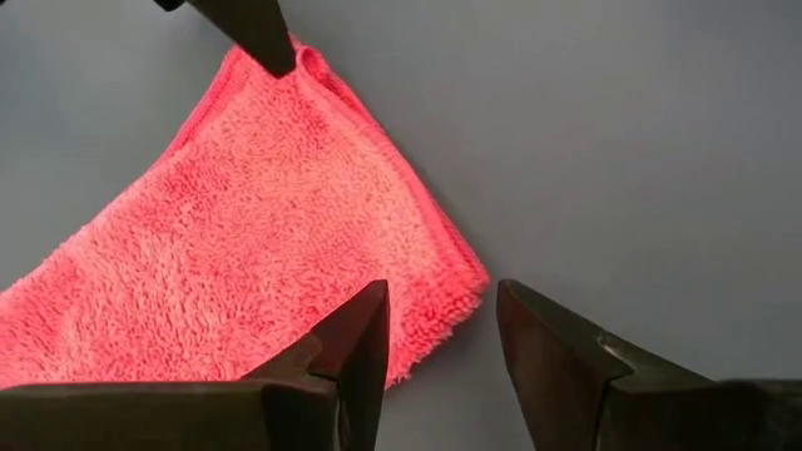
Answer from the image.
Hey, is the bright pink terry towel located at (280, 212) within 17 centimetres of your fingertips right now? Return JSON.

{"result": true}

